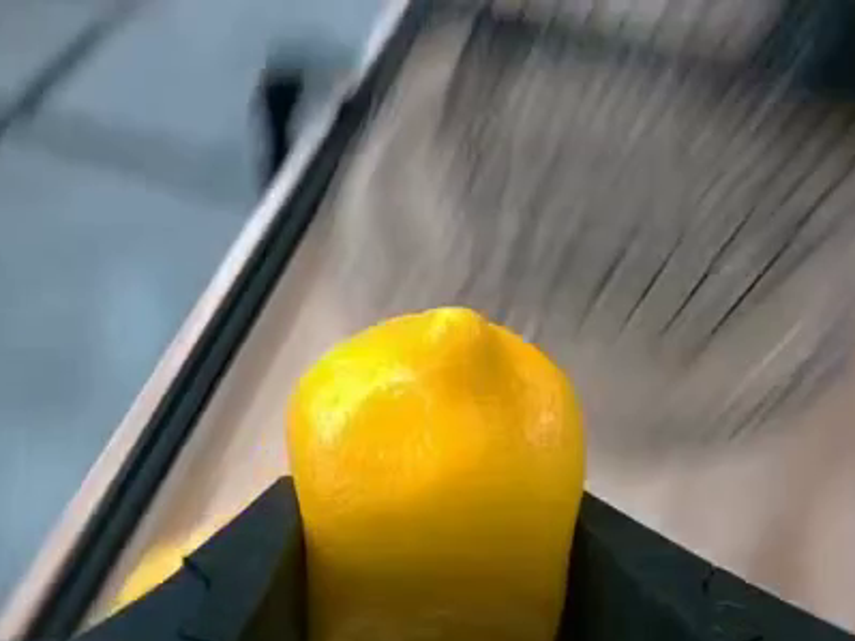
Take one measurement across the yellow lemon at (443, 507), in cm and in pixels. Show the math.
True size ≈ 3.5 cm
Endpoints: (298, 507), (577, 507)
Apparent size = 577 − 298 = 279 px
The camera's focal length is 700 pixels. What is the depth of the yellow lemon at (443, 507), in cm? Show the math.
Depth = focal length × true size / apparent size = 700 × 3.5 / 279 = 8.8 cm
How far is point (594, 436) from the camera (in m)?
0.42
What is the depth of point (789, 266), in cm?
49.6
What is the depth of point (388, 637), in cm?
9.0
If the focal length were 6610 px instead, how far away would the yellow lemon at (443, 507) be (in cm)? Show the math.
Depth = focal length × true size / apparent size = 6610 × 3.5 / 279 = 82.9 cm
